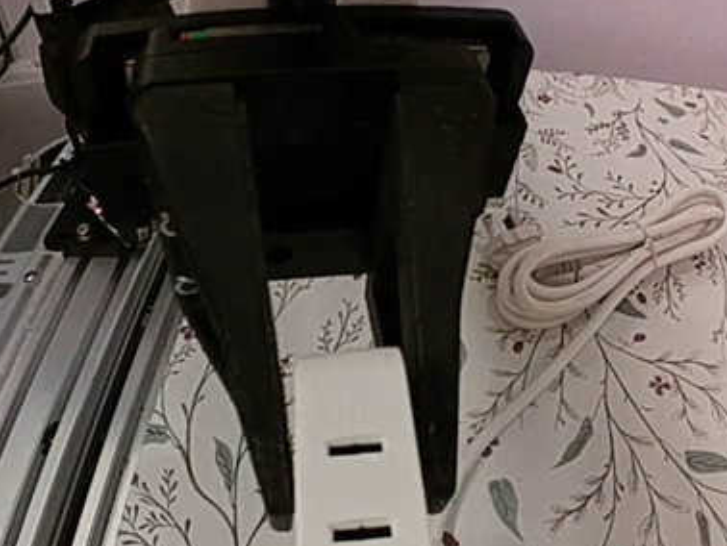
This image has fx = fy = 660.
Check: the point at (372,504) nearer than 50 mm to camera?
No.

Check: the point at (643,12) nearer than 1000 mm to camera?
Yes.

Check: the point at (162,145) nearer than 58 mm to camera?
No.

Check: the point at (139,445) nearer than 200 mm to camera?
No.

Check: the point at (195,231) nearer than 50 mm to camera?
No.

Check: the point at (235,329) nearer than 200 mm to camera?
Yes.

